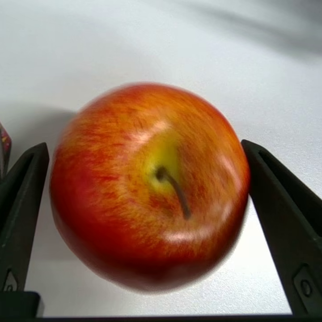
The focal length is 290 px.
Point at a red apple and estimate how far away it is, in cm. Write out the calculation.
Pixel: (147, 188)
Opposite edges: (123, 287), (174, 87)
Apparent size = sqrt((174 - 123)^2 + (287 - 87)^2) = 206 px
True size ≈ 7.1 cm
Depth = focal length * true size / apparent size = 290 * 7.1 / 206 = 10.0 cm
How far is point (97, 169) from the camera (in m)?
0.091
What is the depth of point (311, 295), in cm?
7.4
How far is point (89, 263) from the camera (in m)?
0.096
